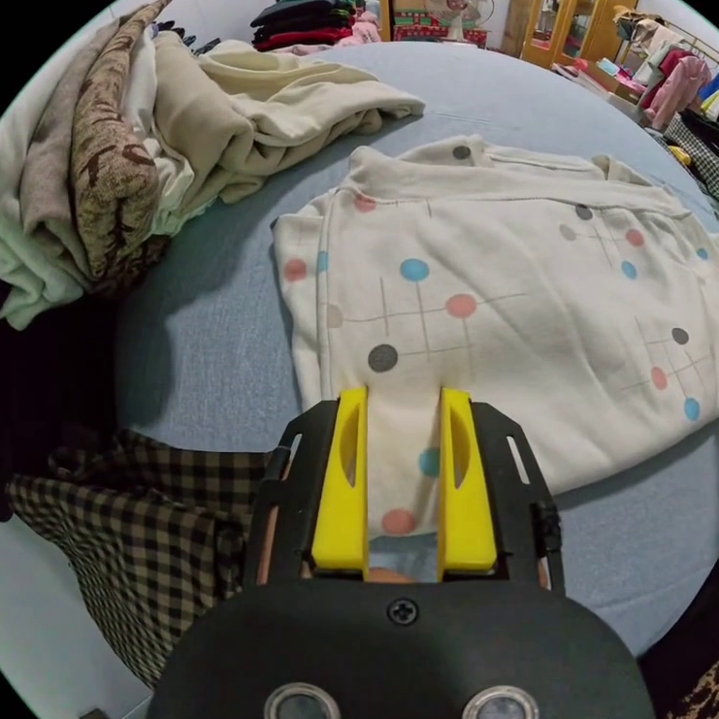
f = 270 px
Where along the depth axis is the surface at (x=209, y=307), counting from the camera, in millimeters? 253 mm
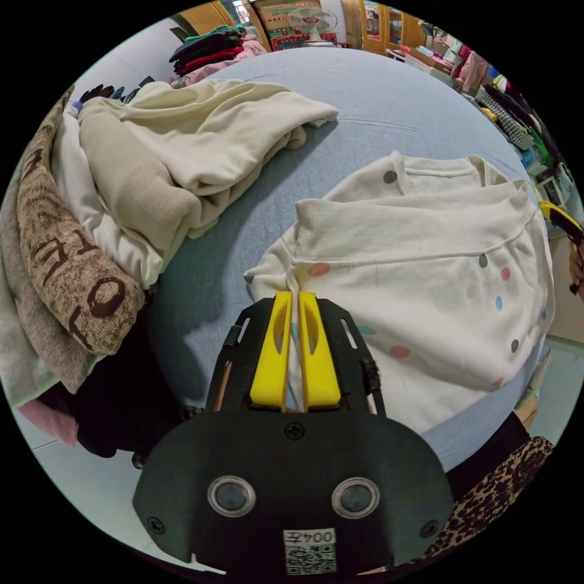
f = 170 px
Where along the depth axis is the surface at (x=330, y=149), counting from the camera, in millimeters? 184 mm
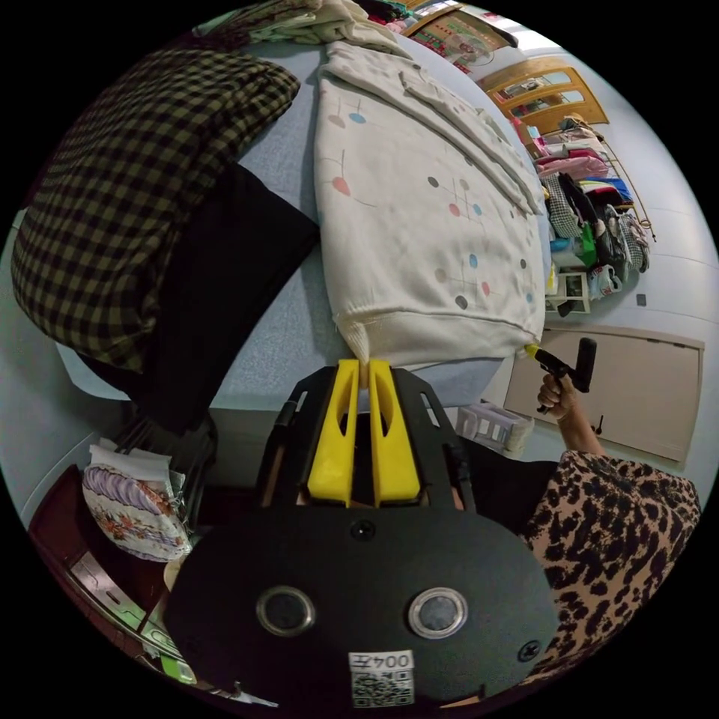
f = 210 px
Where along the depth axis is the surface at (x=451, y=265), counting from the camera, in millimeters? 238 mm
